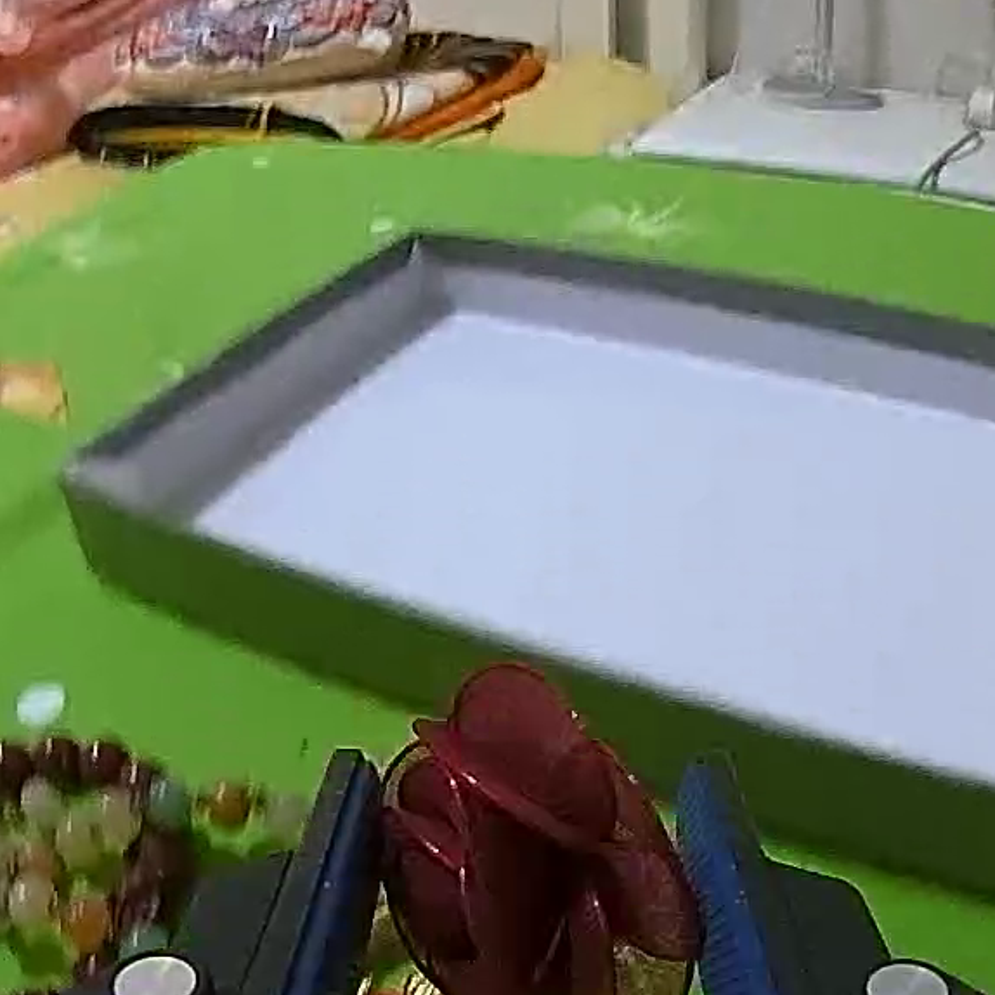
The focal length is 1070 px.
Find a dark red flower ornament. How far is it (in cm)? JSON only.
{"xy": [534, 869], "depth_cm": 10.5}
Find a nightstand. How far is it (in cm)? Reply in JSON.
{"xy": [883, 143], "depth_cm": 107.0}
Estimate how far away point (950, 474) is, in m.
0.275
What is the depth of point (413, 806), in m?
0.111
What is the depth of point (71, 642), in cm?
24.5
